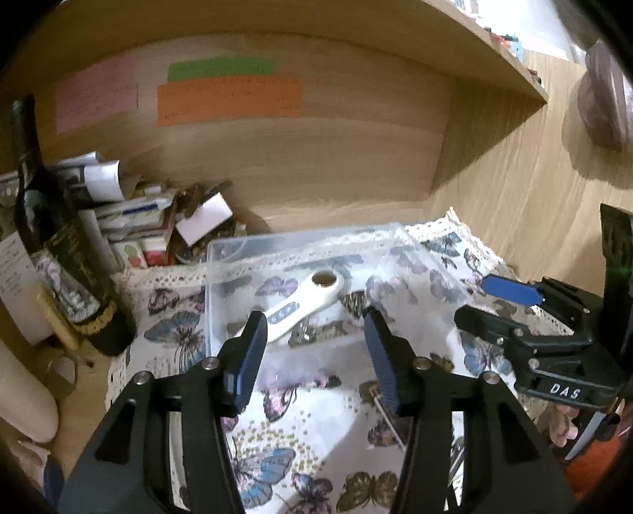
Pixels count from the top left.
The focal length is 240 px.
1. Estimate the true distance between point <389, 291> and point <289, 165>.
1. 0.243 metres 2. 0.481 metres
1
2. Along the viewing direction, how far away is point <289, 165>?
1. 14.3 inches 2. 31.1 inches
1
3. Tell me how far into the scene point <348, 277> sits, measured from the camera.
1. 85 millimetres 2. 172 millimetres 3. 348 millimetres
3
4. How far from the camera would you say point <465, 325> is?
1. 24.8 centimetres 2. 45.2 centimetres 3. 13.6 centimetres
3
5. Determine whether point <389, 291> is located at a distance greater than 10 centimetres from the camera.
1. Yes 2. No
1
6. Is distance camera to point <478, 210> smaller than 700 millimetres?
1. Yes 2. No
1
